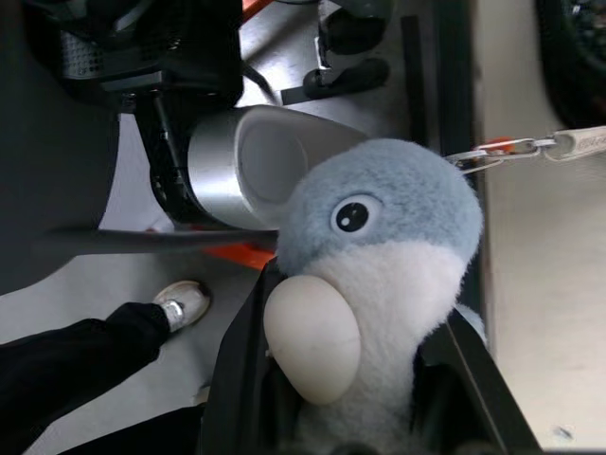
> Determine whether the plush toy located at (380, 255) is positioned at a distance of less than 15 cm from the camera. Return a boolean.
true
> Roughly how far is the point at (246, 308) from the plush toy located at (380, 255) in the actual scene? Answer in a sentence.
The straight-line distance between the point at (246, 308) and the plush toy located at (380, 255) is 3 cm.
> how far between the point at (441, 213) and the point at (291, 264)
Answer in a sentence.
The actual distance between the point at (441, 213) and the point at (291, 264) is close to 3 cm.
